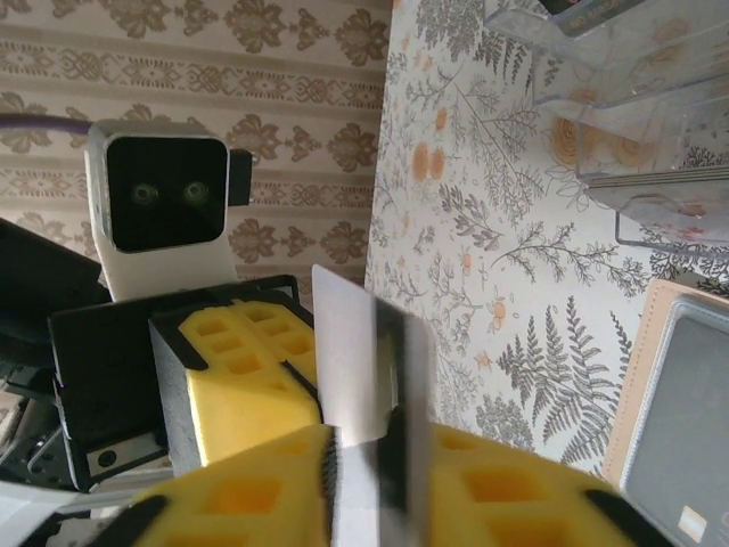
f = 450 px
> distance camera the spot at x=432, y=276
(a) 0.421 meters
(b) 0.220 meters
(a) 0.421 meters
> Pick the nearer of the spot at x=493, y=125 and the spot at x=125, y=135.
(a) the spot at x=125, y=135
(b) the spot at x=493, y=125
(a) the spot at x=125, y=135
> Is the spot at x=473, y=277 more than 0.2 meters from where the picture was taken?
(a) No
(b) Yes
(b) Yes
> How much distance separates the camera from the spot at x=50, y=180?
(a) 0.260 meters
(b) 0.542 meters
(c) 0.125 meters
(b) 0.542 meters
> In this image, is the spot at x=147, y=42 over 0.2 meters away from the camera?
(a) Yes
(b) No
(a) Yes
